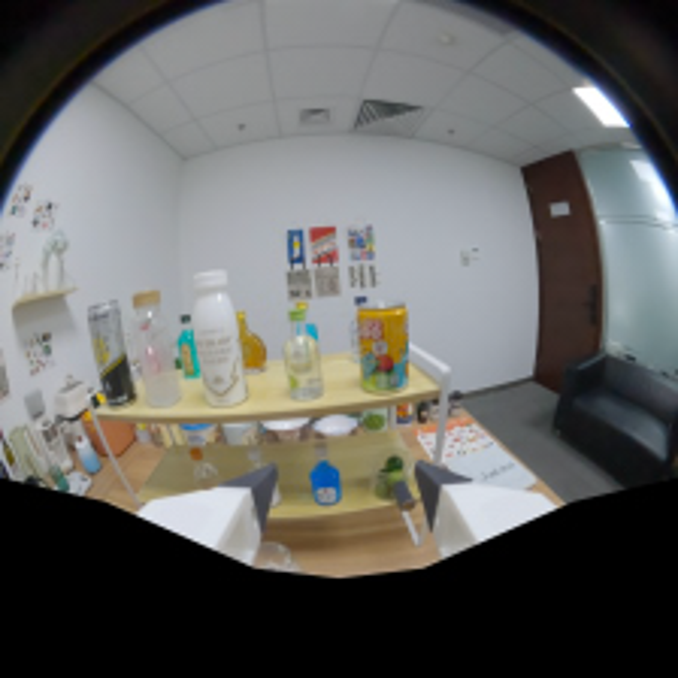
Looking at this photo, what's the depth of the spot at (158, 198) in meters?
1.41 metres
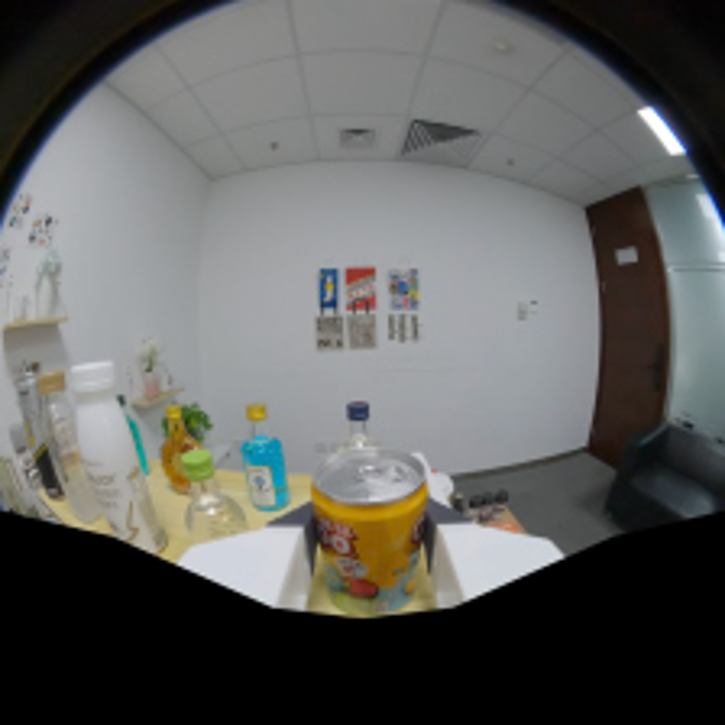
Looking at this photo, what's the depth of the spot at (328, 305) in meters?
1.89 metres
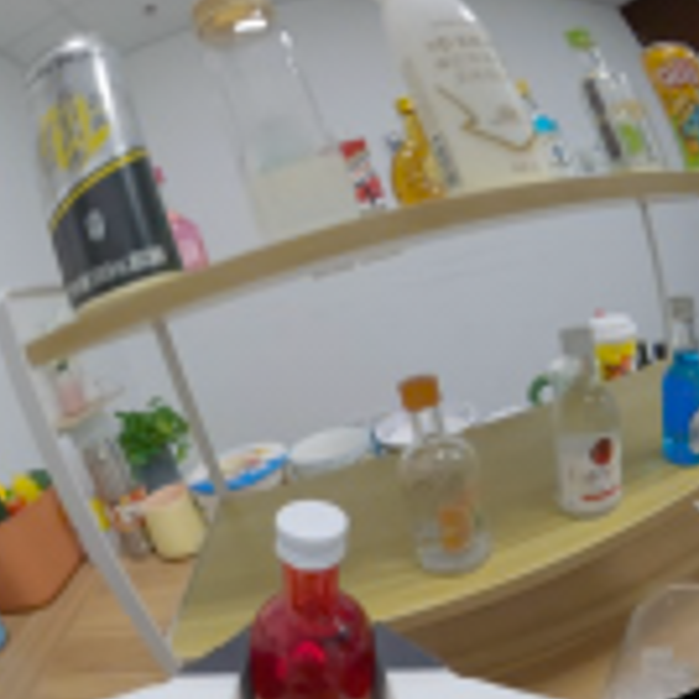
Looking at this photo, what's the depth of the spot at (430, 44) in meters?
0.17 metres
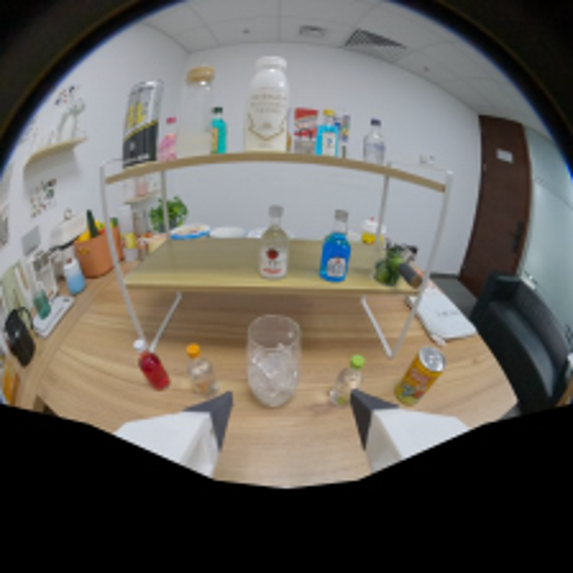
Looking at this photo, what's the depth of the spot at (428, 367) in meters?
0.26 metres
